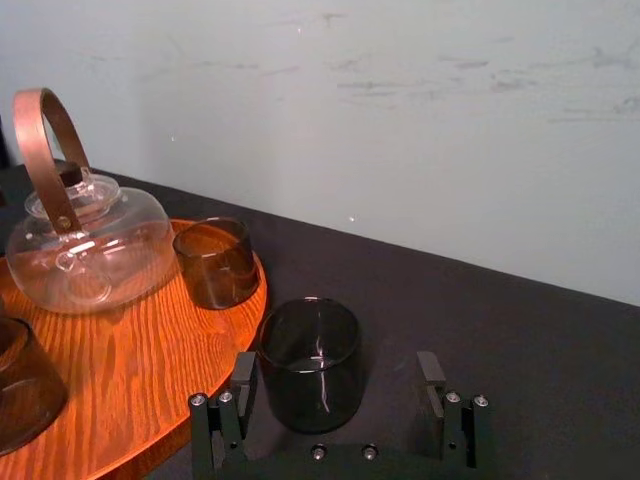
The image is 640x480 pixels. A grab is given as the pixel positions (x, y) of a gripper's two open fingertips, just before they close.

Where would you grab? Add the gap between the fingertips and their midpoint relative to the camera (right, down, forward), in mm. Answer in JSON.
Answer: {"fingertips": [[246, 372], [378, 356]], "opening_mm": 86, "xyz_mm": [-6, 77, 255]}

